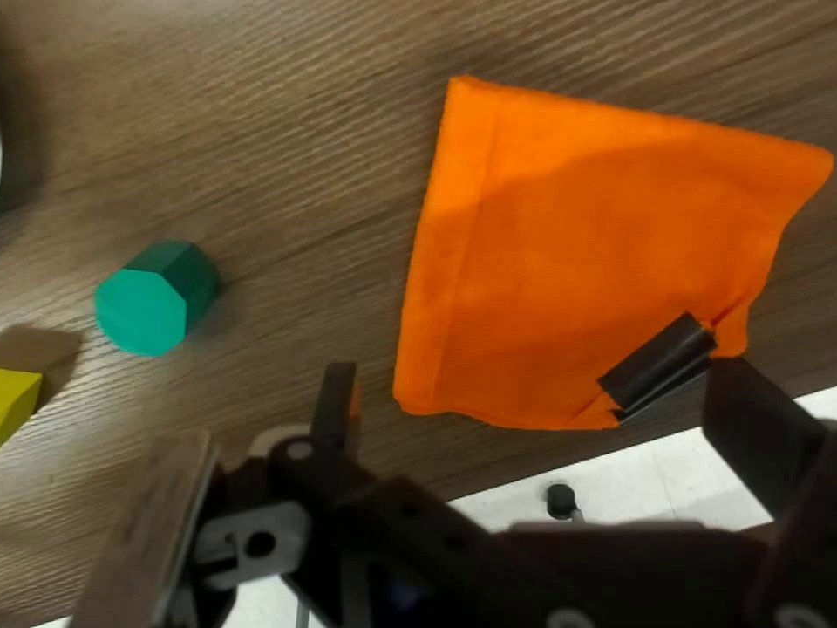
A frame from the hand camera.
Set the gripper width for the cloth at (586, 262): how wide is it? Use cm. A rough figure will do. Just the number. 16
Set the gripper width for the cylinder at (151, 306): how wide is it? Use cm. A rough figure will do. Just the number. 4
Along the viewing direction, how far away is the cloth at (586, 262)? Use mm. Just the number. 295
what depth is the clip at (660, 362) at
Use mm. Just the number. 309
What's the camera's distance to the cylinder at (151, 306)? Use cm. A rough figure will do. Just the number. 26
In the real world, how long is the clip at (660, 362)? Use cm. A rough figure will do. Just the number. 6
